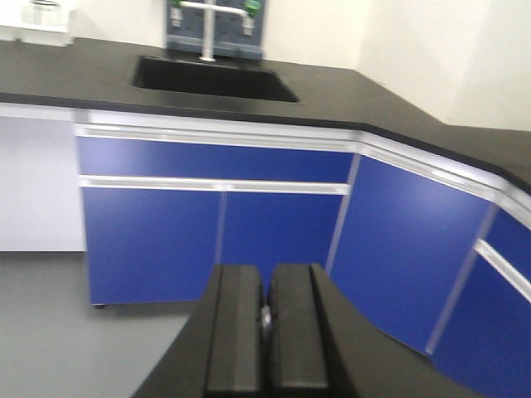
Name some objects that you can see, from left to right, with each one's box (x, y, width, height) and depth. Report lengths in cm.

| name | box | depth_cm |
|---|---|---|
| blue kitchen cabinet | [77, 137, 276, 45] | 108.6 |
| blue kitchen cabinet | [83, 187, 138, 117] | 123.2 |
| black sink | [133, 56, 165, 46] | 151.0 |
| metal faucet | [170, 0, 90, 61] | 140.8 |
| blue kitchen cabinet | [222, 192, 120, 93] | 129.2 |
| blue kitchen cabinet | [331, 157, 158, 195] | 122.0 |
| blue kitchen cabinet | [432, 257, 99, 141] | 107.3 |
| blue kitchen cabinet | [486, 211, 45, 69] | 100.6 |

